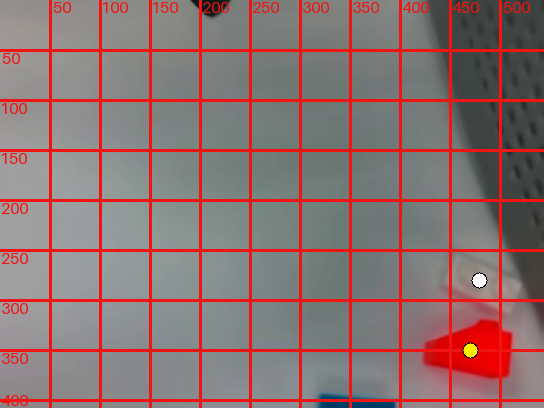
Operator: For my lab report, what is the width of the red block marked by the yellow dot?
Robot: My estimate is 0.8 inches.
